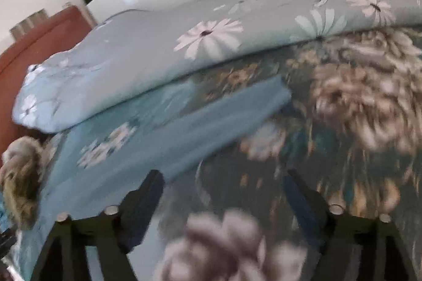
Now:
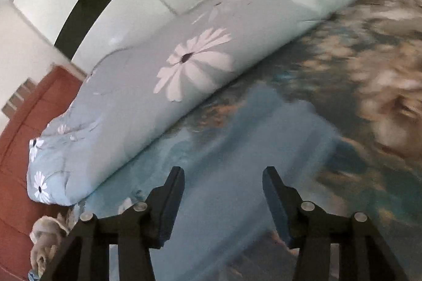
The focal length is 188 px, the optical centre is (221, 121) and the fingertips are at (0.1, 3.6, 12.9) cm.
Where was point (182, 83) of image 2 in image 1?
[199, 50]
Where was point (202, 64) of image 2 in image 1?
[218, 41]
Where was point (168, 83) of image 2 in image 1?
[187, 47]
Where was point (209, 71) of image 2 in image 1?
[221, 47]
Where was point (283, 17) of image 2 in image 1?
[283, 28]
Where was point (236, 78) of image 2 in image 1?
[238, 57]
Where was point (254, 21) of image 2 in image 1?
[263, 24]
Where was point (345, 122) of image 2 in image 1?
[301, 96]
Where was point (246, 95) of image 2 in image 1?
[242, 69]
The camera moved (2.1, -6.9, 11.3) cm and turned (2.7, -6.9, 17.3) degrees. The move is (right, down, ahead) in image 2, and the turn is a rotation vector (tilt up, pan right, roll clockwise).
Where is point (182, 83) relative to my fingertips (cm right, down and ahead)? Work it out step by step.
In image 1: (199, 50)
Lens distortion: too large to triangulate
Estimated depth ~ 31.6 cm
Right of the camera ~ -6.7 cm
Down from the camera ~ -6.5 cm
Offset = (right, down, depth) - fingertips = (-6.7, -6.5, 31.6) - (0.1, 3.6, 12.9) = (-6.8, -10.1, 18.7) cm
Between the fingers? no
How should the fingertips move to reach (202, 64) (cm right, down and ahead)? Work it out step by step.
In image 1: (218, 41)
Lens distortion: too large to triangulate
Estimated depth ~ 30.1 cm
Right of the camera ~ -3.1 cm
Down from the camera ~ -9.4 cm
Offset = (right, down, depth) - fingertips = (-3.1, -9.4, 30.1) - (0.1, 3.6, 12.9) = (-3.2, -13.0, 17.2) cm
Between the fingers? no
